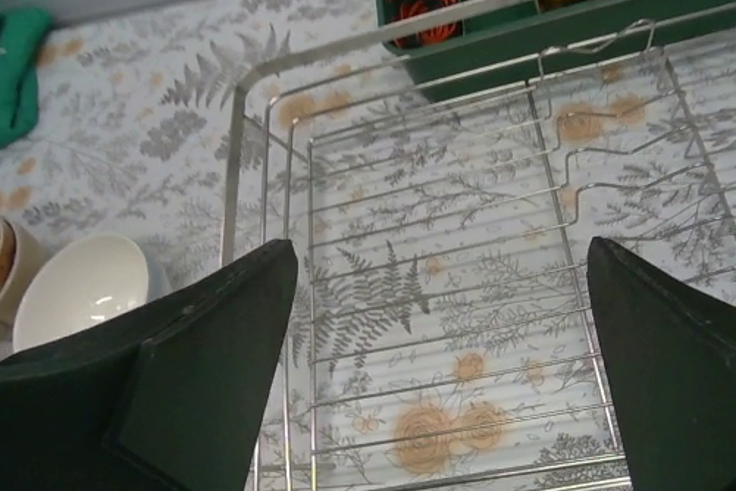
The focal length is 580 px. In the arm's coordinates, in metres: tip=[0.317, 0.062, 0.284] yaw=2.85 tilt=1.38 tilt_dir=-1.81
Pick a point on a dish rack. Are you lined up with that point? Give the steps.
Dish rack: at (439, 388)
Going straight down, the gripper lands at: (551, 397)
Offset right in the image ≈ -0.077 m
Offset up in the image ≈ 0.008 m
Image right, in the arm's axes = (cos(yaw), sin(yaw)) = (cos(2.85), sin(2.85)) = (-0.958, 0.287)
Image up, in the arm's axes = (-sin(yaw), cos(yaw)) = (-0.287, -0.958)
Move = offset right · image right + offset up · image up = -0.077 · (-0.958, 0.287) + 0.008 · (-0.287, -0.958) = (0.071, -0.030) m
Goal = tip + move = (0.317, 0.062) + (0.071, -0.030) = (0.388, 0.032) m
Length of the move = √(0.071² + (-0.030)²) = 0.077 m
Lined up (within 0.02 m)? 0.077 ≥ 0.02, so no
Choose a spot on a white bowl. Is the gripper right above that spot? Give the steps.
White bowl: at (103, 275)
Going straight down, the gripper lands at: (551, 397)
Offset right in the image ≈ -0.353 m
Offset up in the image ≈ 0.100 m
Image right, in the arm's axes = (cos(yaw), sin(yaw)) = (cos(2.85), sin(2.85)) = (-0.958, 0.287)
Image up, in the arm's axes = (-sin(yaw), cos(yaw)) = (-0.287, -0.958)
Move = offset right · image right + offset up · image up = -0.353 · (-0.958, 0.287) + 0.100 · (-0.287, -0.958) = (0.309, -0.197) m
Goal = tip + move = (0.317, 0.062) + (0.309, -0.197) = (0.626, -0.135) m
Length of the move = √(0.309² + (-0.197)²) = 0.366 m
Lined up (within 0.02 m)? 0.366 ≥ 0.02, so no
